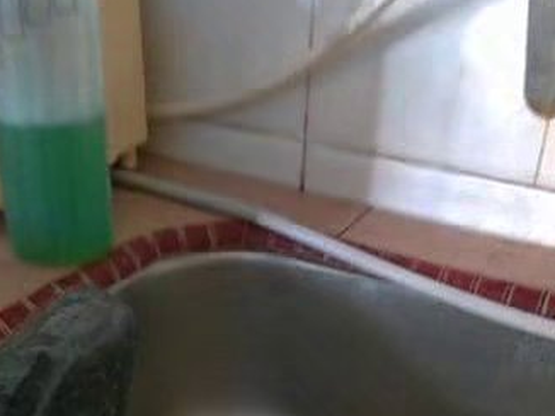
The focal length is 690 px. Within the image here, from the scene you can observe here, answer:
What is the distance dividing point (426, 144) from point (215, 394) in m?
0.210

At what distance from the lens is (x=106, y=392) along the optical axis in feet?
0.276

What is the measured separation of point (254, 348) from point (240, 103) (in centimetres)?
17.5

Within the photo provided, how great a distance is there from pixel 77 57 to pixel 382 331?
219 mm

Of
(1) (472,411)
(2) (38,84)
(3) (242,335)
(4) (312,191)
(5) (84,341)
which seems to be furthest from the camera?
(4) (312,191)

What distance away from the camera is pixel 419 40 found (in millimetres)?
422

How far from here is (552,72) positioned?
0.329 meters

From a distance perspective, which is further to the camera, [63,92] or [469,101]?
[469,101]

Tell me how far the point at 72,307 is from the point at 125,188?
0.400 meters

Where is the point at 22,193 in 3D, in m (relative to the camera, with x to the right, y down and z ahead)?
(-0.131, -0.007, 0.358)

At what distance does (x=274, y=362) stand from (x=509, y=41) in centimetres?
23.7

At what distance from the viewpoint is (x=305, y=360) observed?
420 mm

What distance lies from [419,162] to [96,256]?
0.210 meters

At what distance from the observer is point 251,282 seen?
414 millimetres

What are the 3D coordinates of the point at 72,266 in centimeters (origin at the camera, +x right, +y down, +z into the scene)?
(-11.2, 3.3, 37.3)

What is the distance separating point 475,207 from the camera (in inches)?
17.08

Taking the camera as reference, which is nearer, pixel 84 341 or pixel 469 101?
pixel 84 341

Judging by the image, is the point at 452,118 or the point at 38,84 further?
the point at 452,118

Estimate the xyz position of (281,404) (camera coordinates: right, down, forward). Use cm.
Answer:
(0.3, 12.8, 43.6)

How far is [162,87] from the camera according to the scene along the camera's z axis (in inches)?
20.31

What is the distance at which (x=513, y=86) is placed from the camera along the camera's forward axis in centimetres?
40.5

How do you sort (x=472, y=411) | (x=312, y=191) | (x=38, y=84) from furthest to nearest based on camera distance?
1. (x=312, y=191)
2. (x=472, y=411)
3. (x=38, y=84)

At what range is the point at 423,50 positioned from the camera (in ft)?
1.389
